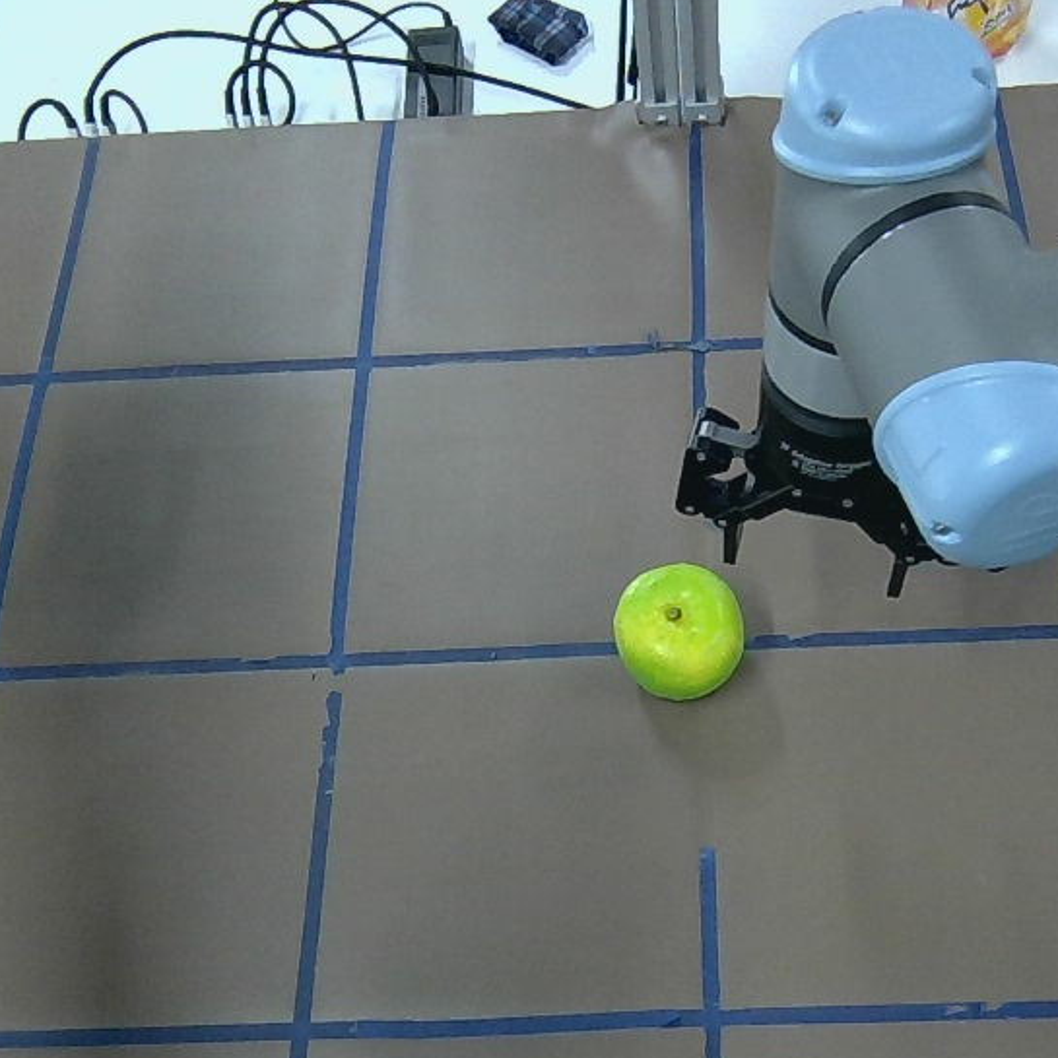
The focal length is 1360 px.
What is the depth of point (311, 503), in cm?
94.5
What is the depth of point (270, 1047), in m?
0.80
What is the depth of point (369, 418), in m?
0.98
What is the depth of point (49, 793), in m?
0.87
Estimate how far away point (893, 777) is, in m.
0.84
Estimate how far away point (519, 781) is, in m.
0.85
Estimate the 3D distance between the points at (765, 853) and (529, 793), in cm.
15.2
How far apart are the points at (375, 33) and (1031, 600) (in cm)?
81.4
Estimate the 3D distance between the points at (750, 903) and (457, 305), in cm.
50.1
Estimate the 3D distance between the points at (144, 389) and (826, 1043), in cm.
67.1
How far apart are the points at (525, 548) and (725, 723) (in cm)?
18.6
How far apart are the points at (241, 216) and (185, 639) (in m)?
0.36
